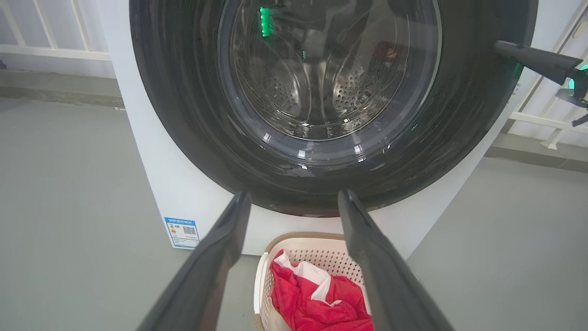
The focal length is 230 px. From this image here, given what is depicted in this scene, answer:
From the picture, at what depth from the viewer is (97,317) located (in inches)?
17.99

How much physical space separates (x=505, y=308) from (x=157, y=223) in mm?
1025

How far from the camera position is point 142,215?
0.688 meters

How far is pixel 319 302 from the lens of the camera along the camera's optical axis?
439mm

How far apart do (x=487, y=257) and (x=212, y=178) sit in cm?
90.1

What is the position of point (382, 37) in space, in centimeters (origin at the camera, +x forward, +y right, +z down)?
(31.1, 12.3, -19.9)

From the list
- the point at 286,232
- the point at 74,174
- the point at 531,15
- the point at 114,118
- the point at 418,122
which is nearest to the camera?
the point at 531,15

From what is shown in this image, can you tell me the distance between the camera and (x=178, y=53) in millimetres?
291

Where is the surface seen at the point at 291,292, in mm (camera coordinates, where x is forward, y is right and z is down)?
(469, -8, 238)

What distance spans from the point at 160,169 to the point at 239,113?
0.197 m

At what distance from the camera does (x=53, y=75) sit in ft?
4.074

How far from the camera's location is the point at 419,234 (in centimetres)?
53.4

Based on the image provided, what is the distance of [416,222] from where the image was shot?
0.506 m

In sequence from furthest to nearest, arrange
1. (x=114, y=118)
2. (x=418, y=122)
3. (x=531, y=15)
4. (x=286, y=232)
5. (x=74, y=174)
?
(x=114, y=118)
(x=74, y=174)
(x=286, y=232)
(x=418, y=122)
(x=531, y=15)

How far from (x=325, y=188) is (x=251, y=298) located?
13.09 inches

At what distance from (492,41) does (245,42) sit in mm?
321

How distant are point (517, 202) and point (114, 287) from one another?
156.5 centimetres

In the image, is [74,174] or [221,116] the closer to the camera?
[221,116]

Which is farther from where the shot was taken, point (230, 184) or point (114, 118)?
point (114, 118)

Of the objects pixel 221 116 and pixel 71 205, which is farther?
pixel 71 205

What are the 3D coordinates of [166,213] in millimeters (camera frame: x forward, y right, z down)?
(505, -293, 79)

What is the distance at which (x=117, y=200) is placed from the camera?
72.2 centimetres

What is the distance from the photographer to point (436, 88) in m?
0.322
